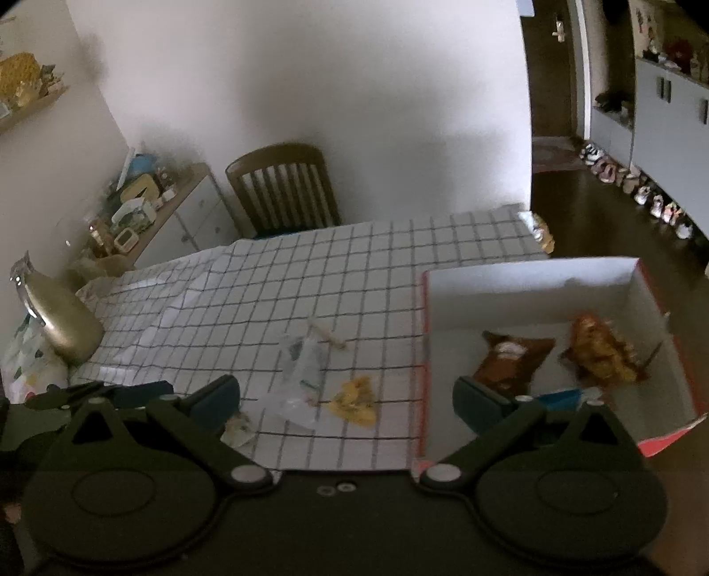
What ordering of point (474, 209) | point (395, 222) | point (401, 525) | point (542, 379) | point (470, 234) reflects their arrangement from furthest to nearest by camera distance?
point (474, 209) → point (395, 222) → point (470, 234) → point (542, 379) → point (401, 525)

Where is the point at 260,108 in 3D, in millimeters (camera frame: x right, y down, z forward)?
(-318, -706, 1029)

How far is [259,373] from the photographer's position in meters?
0.451

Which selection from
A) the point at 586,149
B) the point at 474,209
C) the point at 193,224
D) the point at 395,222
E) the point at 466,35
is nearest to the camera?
the point at 395,222

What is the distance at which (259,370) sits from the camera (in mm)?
456

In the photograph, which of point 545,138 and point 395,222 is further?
point 545,138

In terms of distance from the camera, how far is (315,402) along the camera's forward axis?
38.7 centimetres

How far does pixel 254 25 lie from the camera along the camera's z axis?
784 mm

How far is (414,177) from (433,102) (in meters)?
0.314

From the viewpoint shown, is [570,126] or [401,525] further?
[570,126]

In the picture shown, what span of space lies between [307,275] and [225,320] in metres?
0.166

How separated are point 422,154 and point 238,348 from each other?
3.223ft

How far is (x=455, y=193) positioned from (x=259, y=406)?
112.8cm

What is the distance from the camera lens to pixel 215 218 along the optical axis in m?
1.251

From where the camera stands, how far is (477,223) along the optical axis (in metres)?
0.549

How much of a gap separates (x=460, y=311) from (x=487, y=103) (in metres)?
0.957

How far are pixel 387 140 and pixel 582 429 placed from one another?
1.202 m

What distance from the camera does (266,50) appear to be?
2.819ft

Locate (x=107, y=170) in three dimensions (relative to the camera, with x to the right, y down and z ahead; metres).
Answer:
(-0.998, -0.546, 1.017)

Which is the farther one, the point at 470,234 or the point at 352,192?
the point at 352,192

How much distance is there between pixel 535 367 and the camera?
0.317 meters

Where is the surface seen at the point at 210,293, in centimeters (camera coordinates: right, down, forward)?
(-27.4, -1.6, 61.8)

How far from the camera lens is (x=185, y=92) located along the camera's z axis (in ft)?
3.165
